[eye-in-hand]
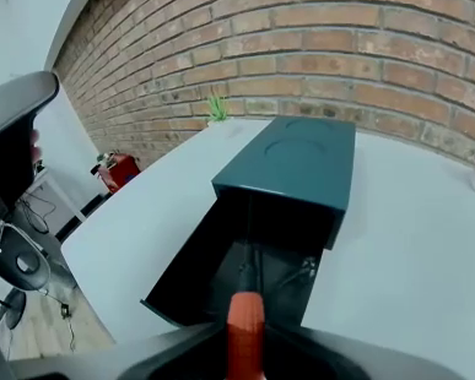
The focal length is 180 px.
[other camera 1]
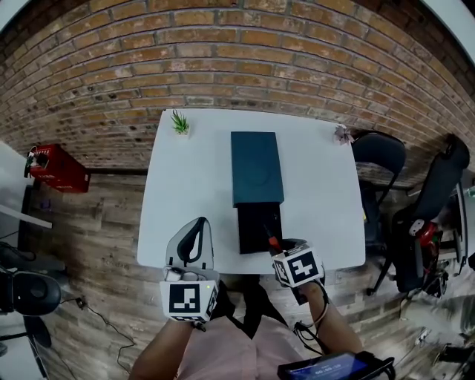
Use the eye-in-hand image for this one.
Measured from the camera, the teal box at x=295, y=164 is 21 centimetres away.
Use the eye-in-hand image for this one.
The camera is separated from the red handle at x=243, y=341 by 8 centimetres.
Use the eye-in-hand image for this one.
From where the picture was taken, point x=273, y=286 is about 17 centimetres away.
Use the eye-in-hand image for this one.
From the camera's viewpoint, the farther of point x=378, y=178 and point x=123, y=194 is point x=123, y=194.
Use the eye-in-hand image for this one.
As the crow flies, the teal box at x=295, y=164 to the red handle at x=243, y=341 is 19 centimetres.
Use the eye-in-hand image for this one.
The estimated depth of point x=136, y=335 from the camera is 15 centimetres.
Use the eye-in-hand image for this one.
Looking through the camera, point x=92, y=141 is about 159 centimetres away.
